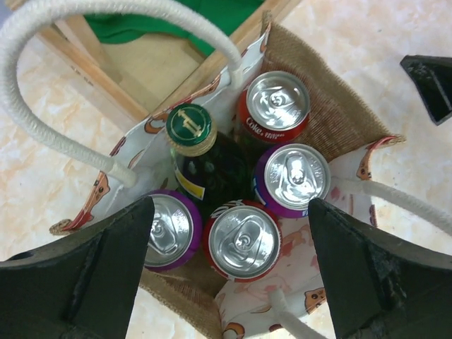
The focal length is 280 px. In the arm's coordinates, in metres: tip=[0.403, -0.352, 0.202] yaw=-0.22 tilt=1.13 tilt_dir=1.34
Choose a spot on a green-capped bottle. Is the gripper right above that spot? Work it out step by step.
Green-capped bottle: pixel (210, 164)
Going straight down, the gripper lands at: (231, 216)
Offset right in the image ≈ -0.015 m
Offset up in the image ≈ 0.037 m
Image right, in the arm's axes = (cos(yaw), sin(yaw)) = (cos(-0.22), sin(-0.22)) = (0.976, -0.218)
Image up, in the arm's axes = (-sin(yaw), cos(yaw)) = (0.218, 0.976)
Move = offset right × image right + offset up × image up = -0.015 × (0.976, -0.218) + 0.037 × (0.218, 0.976) = (-0.007, 0.039) m
Goal = tip + move = (0.403, -0.352) + (-0.007, 0.039) = (0.396, -0.313) m
Distance to move = √((-0.007)² + 0.039²) = 0.040 m
Lined up (within 0.02 m)? 0.040 ≥ 0.02, so no
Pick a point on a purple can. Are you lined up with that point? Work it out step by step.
Purple can: pixel (176, 231)
Going straight down, the gripper lands at: (231, 216)
Offset right in the image ≈ -0.042 m
Offset up in the image ≈ -0.010 m
Image right, in the arm's axes = (cos(yaw), sin(yaw)) = (cos(-0.22), sin(-0.22)) = (0.976, -0.218)
Image up, in the arm's axes = (-sin(yaw), cos(yaw)) = (0.218, 0.976)
Move = offset right × image right + offset up × image up = -0.042 × (0.976, -0.218) + (-0.010) × (0.218, 0.976) = (-0.043, -0.001) m
Goal = tip + move = (0.403, -0.352) + (-0.043, -0.001) = (0.360, -0.353) m
Distance to move = √((-0.043)² + (-0.001)²) = 0.043 m
Lined up (within 0.02 m)? 0.043 ≥ 0.02, so no
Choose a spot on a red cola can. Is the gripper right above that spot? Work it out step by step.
Red cola can: pixel (273, 105)
Going straight down, the gripper lands at: (231, 216)
Offset right in the image ≈ 0.035 m
Offset up in the image ≈ 0.092 m
Image right, in the arm's axes = (cos(yaw), sin(yaw)) = (cos(-0.22), sin(-0.22)) = (0.976, -0.218)
Image up, in the arm's axes = (-sin(yaw), cos(yaw)) = (0.218, 0.976)
Move = offset right × image right + offset up × image up = 0.035 × (0.976, -0.218) + 0.092 × (0.218, 0.976) = (0.054, 0.082) m
Goal = tip + move = (0.403, -0.352) + (0.054, 0.082) = (0.457, -0.270) m
Distance to move = √(0.054² + 0.082²) = 0.098 m
Lined up (within 0.02 m)? 0.098 ≥ 0.02, so no
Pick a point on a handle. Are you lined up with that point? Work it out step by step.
Handle: pixel (37, 14)
Going straight down, the gripper lands at: (231, 216)
Offset right in the image ≈ -0.070 m
Offset up in the image ≈ 0.061 m
Image right, in the arm's axes = (cos(yaw), sin(yaw)) = (cos(-0.22), sin(-0.22)) = (0.976, -0.218)
Image up, in the arm's axes = (-sin(yaw), cos(yaw)) = (0.218, 0.976)
Move = offset right × image right + offset up × image up = -0.070 × (0.976, -0.218) + 0.061 × (0.218, 0.976) = (-0.055, 0.075) m
Goal = tip + move = (0.403, -0.352) + (-0.055, 0.075) = (0.348, -0.277) m
Distance to move = √((-0.055)² + 0.075²) = 0.093 m
Lined up (within 0.02 m)? 0.093 ≥ 0.02, so no
